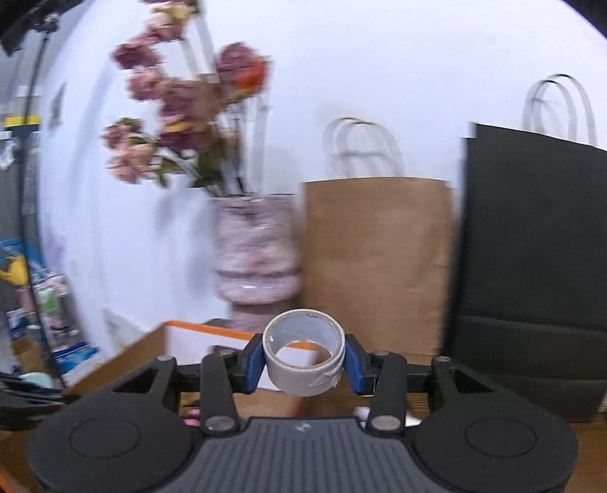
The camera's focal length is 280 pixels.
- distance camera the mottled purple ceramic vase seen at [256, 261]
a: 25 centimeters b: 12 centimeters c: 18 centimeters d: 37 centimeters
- d
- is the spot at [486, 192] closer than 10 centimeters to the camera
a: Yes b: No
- b
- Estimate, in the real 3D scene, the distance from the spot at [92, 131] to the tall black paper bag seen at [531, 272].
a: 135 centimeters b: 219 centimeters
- a
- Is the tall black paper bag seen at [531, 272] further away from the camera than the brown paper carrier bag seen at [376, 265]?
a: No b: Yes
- a
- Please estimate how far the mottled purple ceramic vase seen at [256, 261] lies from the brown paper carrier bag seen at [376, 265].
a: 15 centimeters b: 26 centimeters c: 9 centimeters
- a
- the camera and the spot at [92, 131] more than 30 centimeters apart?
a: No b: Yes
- b
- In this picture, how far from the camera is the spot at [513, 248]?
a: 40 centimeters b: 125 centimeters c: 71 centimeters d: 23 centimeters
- d
